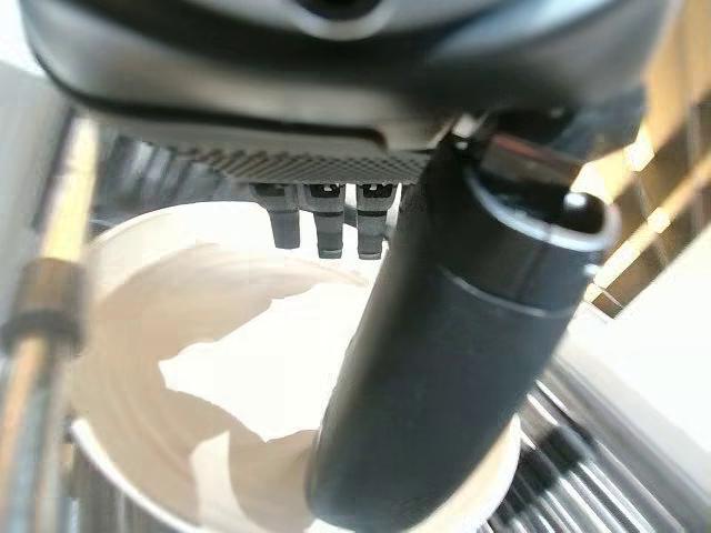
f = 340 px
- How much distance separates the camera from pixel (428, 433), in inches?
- Roughly 3.1 in.
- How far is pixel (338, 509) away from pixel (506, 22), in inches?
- Roughly 4.8 in.
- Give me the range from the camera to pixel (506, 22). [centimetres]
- Roughly 4.1 cm.
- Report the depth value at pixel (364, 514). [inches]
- Roughly 3.9 in.
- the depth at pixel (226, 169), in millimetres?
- Roughly 71 mm.
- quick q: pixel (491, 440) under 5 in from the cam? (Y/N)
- Y.
